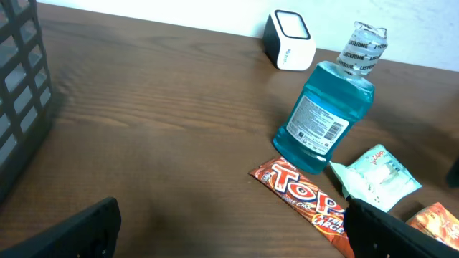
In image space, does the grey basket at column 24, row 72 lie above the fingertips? Yes.
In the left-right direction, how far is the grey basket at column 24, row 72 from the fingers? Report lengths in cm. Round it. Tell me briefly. Should be 17 centimeters left.
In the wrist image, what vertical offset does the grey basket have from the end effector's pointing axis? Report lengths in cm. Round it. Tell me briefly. Move 3 centimeters up.
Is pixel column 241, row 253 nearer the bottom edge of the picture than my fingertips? Yes.
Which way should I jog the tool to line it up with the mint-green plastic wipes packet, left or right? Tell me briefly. Pretty sure it's right.
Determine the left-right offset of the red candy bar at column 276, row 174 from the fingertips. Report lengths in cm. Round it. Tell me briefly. Approximately 5 centimeters right.
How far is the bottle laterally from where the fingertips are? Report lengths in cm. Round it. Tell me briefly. 11 centimeters right, more or less.
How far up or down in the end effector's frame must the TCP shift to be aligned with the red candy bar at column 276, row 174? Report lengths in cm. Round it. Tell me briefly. Move the gripper 10 centimeters down.
